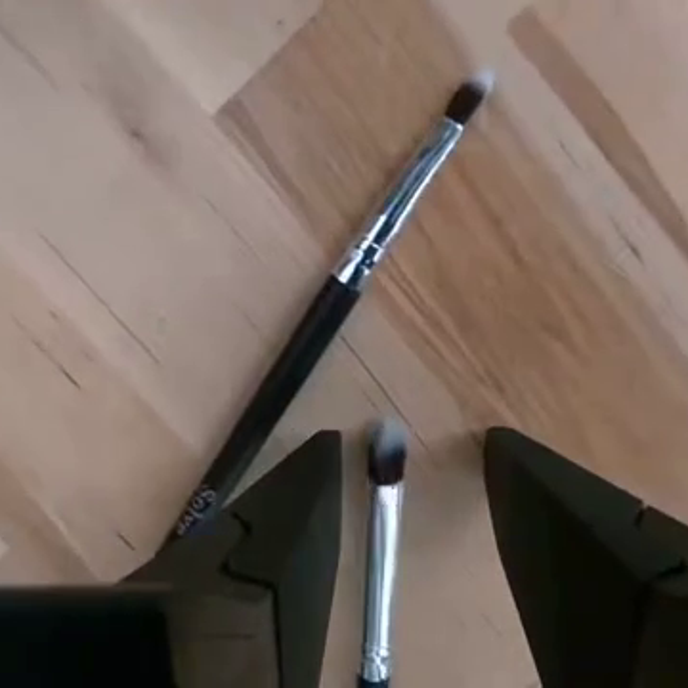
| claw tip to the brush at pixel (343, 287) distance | 3.2 centimeters |
